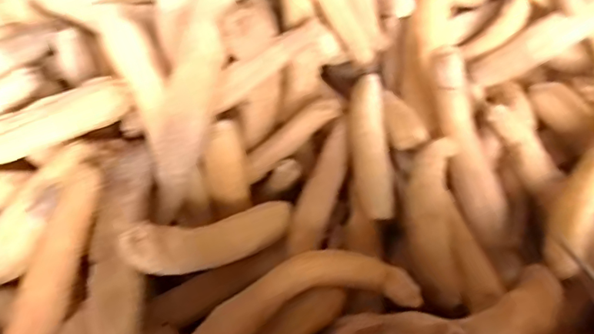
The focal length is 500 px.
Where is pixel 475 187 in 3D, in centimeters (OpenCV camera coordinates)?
(32.0, 3.6, 89.1)

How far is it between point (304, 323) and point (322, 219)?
19.4 centimetres

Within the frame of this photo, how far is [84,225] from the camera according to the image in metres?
0.732

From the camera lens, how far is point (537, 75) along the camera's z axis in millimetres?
1191

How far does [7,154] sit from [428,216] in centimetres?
74.1

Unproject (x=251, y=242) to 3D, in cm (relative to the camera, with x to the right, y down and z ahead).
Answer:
(-7.4, 12.1, 80.5)

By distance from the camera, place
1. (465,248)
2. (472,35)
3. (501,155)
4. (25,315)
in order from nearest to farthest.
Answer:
(25,315), (465,248), (501,155), (472,35)

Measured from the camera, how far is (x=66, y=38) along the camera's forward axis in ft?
3.045

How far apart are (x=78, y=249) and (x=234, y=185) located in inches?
10.87

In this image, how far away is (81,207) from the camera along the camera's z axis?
730 millimetres

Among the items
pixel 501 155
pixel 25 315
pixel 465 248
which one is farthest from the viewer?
pixel 501 155

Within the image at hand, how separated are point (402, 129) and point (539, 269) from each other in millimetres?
322

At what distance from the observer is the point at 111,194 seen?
0.729 meters

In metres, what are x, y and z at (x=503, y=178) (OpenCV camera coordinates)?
(0.398, 0.023, 0.959)

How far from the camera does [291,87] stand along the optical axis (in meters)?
0.984

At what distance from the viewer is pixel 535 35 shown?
3.316 ft

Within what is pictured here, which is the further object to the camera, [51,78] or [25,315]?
[51,78]

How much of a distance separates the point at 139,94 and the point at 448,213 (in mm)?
534

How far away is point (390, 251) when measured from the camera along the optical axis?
0.896m

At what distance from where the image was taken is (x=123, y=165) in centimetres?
75.2

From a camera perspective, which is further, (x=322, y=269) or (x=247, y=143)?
(x=247, y=143)

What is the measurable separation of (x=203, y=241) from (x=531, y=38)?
772mm

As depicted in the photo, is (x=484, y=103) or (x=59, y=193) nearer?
(x=59, y=193)
